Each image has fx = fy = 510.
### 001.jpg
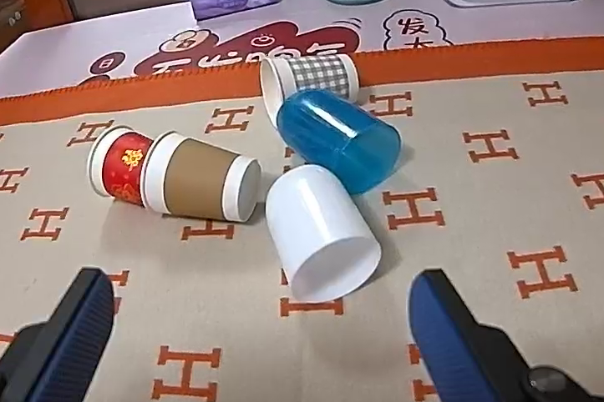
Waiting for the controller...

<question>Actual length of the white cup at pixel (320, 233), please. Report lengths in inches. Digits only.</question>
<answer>4.0</answer>
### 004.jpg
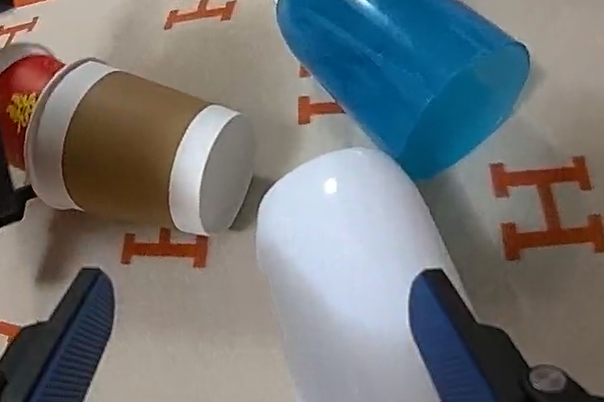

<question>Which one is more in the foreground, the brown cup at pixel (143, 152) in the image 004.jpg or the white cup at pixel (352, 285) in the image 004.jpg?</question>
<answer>white cup</answer>
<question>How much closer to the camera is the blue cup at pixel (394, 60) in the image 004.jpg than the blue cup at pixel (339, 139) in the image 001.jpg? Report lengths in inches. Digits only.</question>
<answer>8.8</answer>
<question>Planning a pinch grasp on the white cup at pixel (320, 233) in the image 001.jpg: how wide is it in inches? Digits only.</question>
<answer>2.5</answer>
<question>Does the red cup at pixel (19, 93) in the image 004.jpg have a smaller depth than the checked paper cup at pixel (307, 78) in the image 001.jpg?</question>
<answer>yes</answer>
